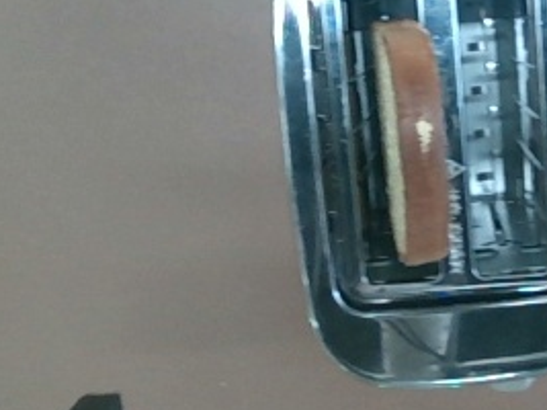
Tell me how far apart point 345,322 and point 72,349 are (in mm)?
300

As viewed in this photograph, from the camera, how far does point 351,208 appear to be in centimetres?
37.6

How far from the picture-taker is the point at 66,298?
612 mm

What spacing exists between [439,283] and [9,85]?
0.356 m

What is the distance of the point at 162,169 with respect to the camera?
0.578 m

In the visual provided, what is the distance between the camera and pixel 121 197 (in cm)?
58.8

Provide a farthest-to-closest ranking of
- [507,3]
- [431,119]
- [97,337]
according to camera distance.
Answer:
1. [97,337]
2. [507,3]
3. [431,119]

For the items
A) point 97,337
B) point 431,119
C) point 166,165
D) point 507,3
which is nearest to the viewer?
point 431,119

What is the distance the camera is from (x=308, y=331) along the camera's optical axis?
58.4 cm

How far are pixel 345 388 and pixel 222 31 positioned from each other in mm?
269

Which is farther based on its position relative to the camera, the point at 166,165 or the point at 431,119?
the point at 166,165

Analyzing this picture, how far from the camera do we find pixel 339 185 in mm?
372

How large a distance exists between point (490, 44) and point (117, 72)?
281 mm

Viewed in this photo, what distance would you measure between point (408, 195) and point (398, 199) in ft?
0.064

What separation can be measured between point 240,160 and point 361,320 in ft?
0.702

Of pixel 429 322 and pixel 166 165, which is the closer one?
pixel 429 322

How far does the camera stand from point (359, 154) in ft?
1.218

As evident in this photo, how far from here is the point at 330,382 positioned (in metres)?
0.589

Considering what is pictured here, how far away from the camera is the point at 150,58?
56.2cm

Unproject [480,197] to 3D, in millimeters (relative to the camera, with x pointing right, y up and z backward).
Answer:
(113, 3, -424)

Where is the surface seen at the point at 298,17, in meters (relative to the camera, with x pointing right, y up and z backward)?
(0.011, 0.085, -0.358)

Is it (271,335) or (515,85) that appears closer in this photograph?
(515,85)

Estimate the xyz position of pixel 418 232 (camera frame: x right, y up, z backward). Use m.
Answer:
(0.060, -0.011, -0.322)
